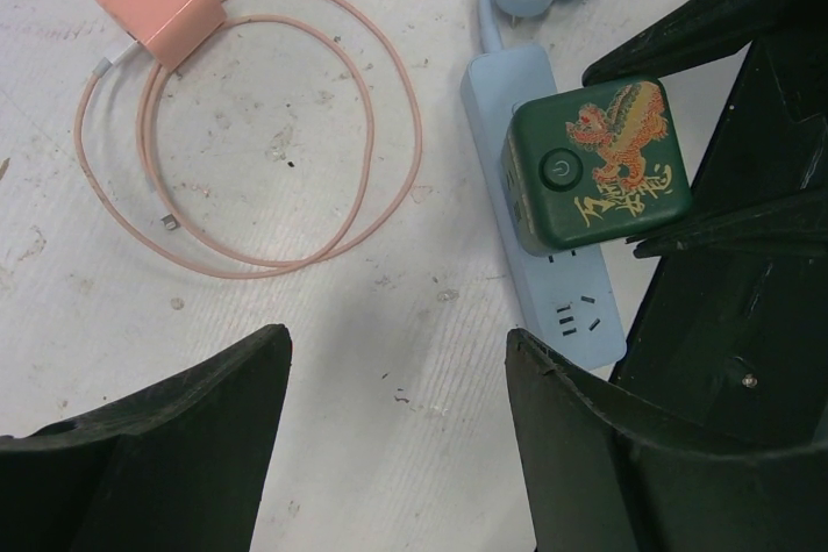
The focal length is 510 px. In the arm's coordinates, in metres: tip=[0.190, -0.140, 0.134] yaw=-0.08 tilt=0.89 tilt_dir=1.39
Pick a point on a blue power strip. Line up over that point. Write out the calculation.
Blue power strip: pixel (562, 281)
Going straight down, the gripper lands at: (375, 309)
Gap right in the image ≈ 0.095 m
Gap up in the image ≈ 0.017 m
Image right, in the arm's axes = (cos(yaw), sin(yaw)) = (cos(-0.08), sin(-0.08)) = (0.997, -0.080)
Image up, in the arm's axes = (-sin(yaw), cos(yaw)) = (0.080, 0.997)
Move = gap right × image right + gap up × image up = 0.095 × (0.997, -0.080) + 0.017 × (0.080, 0.997) = (0.096, 0.009) m
Target = tip + move = (0.190, -0.140) + (0.096, 0.009) = (0.286, -0.131) m
Length of the move = √(0.096² + 0.009²) = 0.096 m
Already lined up (within 0.02 m)? 0.096 ≥ 0.02, so no
